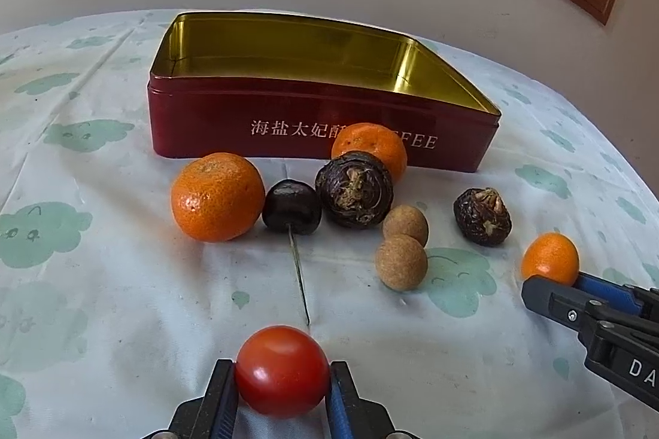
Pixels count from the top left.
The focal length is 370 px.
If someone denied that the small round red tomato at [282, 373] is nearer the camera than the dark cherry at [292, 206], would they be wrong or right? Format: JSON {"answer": "wrong"}
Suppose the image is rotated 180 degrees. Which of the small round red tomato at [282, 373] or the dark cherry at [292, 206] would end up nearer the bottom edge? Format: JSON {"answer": "the dark cherry"}
